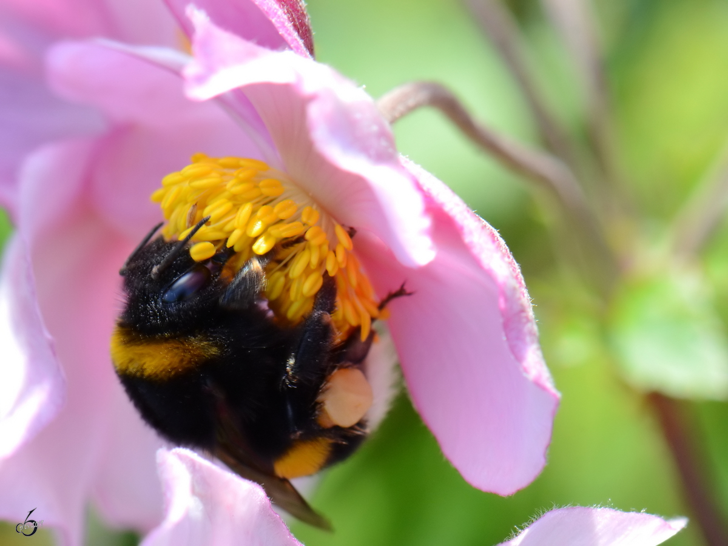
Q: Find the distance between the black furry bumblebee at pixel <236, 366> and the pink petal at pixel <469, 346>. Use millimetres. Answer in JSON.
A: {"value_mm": 13}
